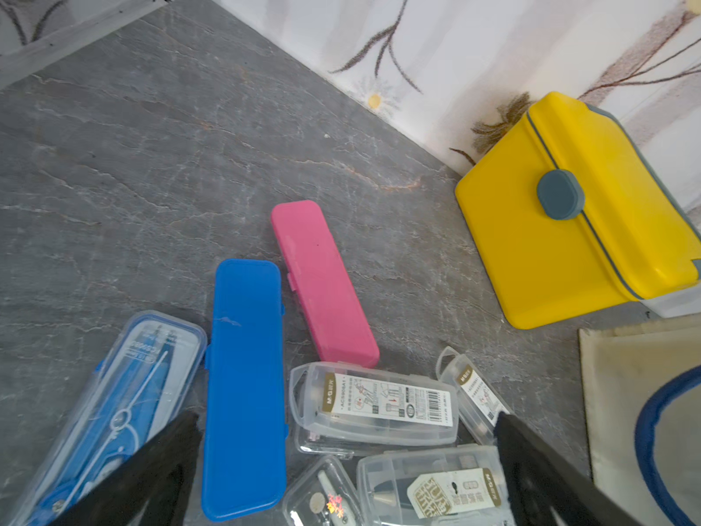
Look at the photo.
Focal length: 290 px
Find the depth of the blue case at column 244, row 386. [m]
0.195 m
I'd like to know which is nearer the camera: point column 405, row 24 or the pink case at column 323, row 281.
the pink case at column 323, row 281
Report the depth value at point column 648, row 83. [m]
0.340 m
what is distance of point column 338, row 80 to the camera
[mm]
425 mm
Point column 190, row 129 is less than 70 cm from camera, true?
yes
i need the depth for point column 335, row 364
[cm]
21.4 cm
